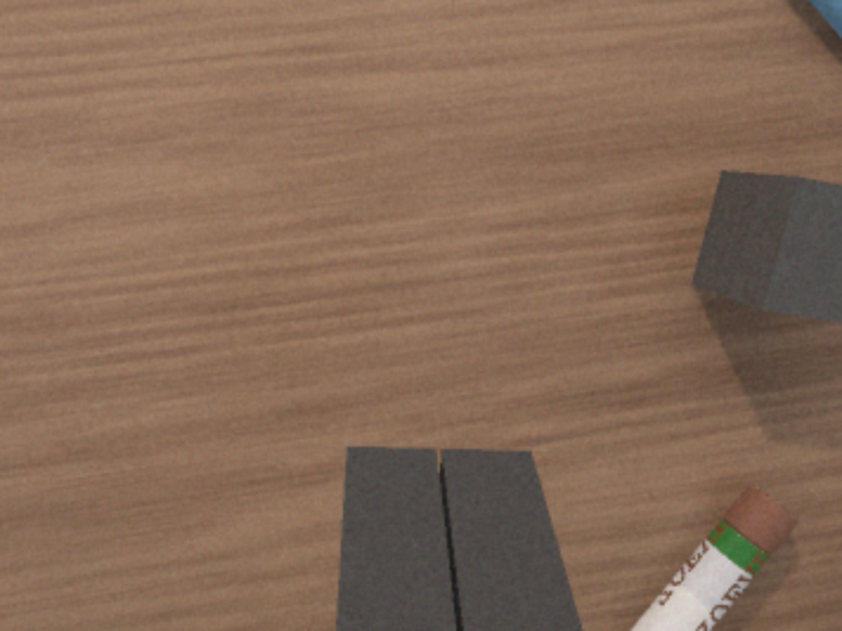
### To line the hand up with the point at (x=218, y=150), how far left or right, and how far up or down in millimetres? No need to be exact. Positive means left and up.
[48, 17]

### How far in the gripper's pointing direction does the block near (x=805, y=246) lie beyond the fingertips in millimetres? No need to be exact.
82

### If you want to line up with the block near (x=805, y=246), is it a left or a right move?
right

